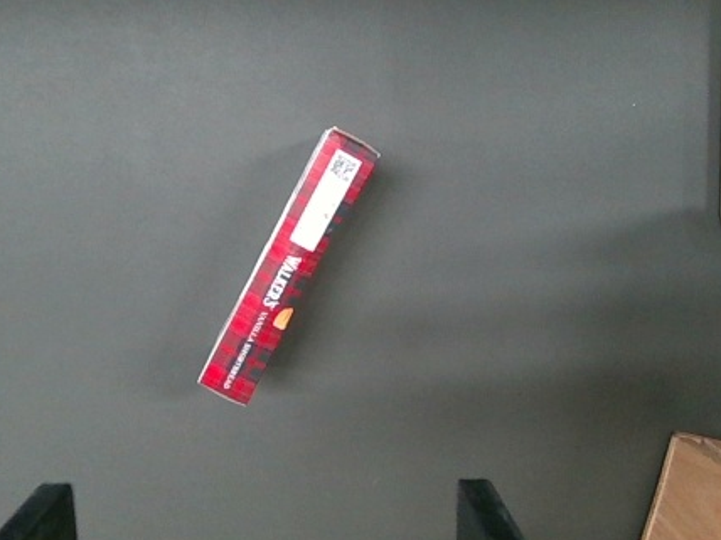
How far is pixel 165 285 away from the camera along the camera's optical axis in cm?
54.4

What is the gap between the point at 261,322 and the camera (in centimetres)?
47.9

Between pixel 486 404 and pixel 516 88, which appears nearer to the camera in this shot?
pixel 516 88

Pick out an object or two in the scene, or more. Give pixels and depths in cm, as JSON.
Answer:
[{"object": "red snack box", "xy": [290, 264], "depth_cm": 47.2}]

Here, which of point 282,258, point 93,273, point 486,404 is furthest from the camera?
point 486,404

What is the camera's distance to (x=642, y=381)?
59.1cm

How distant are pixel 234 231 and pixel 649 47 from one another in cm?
37.1

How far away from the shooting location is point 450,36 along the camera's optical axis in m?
0.535

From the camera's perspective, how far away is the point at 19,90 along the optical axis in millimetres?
510

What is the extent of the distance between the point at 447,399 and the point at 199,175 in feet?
0.943

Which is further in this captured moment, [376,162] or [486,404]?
[486,404]

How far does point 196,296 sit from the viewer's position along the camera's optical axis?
1.798ft

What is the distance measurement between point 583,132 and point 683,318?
186 millimetres

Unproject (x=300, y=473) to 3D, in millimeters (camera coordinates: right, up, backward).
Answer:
(-54, -181, -576)

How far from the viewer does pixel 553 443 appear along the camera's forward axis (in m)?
0.595

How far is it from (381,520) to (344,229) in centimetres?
26.6

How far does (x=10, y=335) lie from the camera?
21.13 inches

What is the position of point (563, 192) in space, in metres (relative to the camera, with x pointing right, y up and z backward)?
(0.168, 0.065, -0.560)
